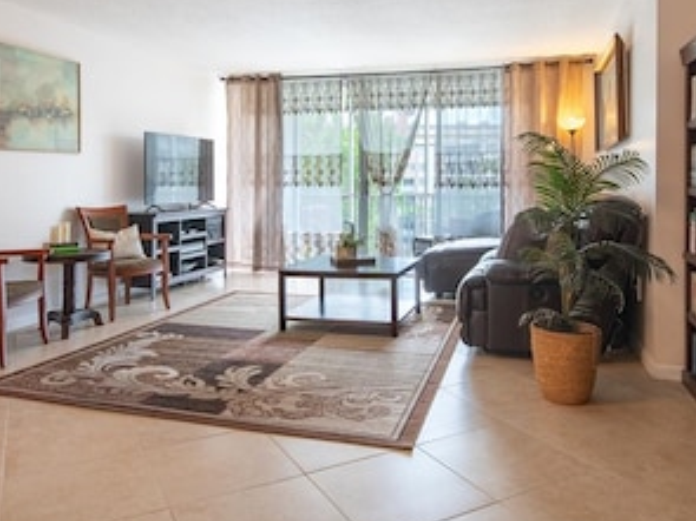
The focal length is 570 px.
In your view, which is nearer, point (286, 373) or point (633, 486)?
point (633, 486)

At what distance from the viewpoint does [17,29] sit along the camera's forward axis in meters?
4.35

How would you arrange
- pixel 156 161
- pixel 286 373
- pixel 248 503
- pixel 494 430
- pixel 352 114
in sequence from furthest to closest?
pixel 352 114 → pixel 156 161 → pixel 286 373 → pixel 494 430 → pixel 248 503

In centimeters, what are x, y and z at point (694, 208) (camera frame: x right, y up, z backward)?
(186, 30, -300)

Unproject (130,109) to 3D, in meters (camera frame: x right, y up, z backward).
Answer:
(-2.21, 1.57, -5.69)

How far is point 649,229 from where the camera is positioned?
3307 mm

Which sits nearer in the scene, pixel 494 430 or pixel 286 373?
pixel 494 430

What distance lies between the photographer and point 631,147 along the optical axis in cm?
399

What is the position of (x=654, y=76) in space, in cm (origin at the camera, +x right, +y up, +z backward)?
(176, 106, -311)

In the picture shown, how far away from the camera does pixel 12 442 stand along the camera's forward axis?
8.51 ft

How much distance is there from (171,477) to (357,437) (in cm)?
76

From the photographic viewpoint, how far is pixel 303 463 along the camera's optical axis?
7.75 feet

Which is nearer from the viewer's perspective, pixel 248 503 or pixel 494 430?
pixel 248 503

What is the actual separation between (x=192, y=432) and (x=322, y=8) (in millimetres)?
3314

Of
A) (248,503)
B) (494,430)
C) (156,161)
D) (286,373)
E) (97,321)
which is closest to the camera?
(248,503)

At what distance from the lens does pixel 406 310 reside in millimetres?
4719

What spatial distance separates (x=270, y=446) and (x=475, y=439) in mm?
870

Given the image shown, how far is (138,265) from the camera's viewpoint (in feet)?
15.6

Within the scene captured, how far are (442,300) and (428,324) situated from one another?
844mm

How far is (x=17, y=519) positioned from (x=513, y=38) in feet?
17.3

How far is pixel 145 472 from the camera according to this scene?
7.60ft

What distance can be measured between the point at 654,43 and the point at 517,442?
236 centimetres

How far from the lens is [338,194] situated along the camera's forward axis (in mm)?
7076
